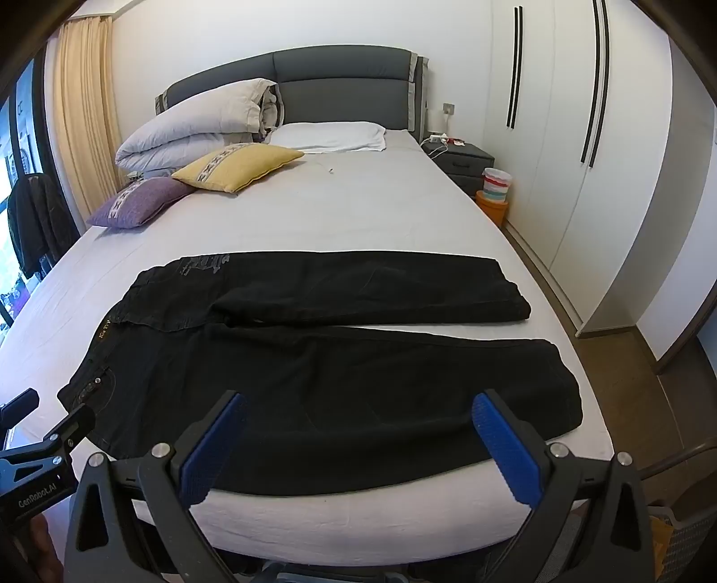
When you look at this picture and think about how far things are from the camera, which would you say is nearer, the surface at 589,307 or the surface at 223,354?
Going with the surface at 223,354.
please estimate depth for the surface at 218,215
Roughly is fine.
It's 69 cm away.
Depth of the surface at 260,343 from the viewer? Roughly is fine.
Around 34 cm.
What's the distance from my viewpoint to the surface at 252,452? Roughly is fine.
23 cm or so.
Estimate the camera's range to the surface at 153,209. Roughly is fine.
Around 75 cm.
